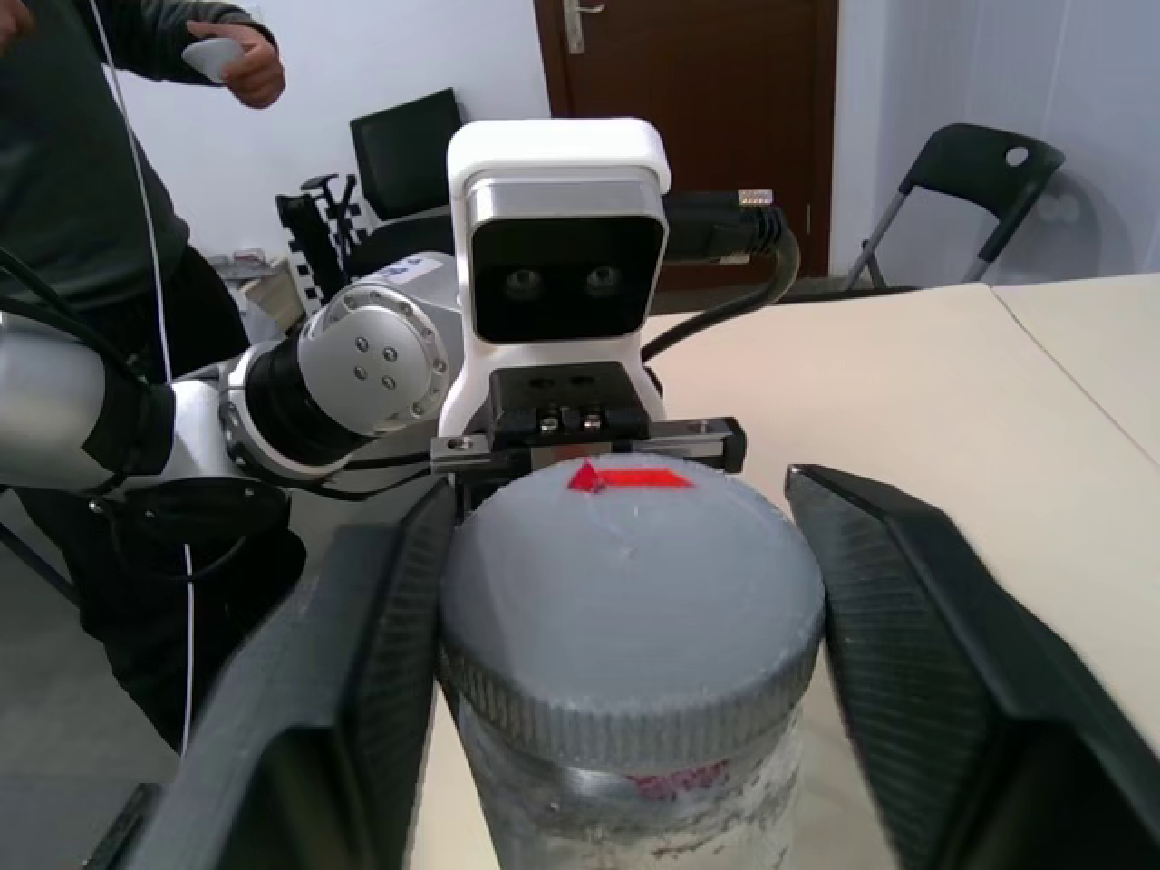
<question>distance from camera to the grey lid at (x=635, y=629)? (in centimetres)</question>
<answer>7.8</answer>
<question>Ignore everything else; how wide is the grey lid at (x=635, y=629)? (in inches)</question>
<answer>1.7</answer>
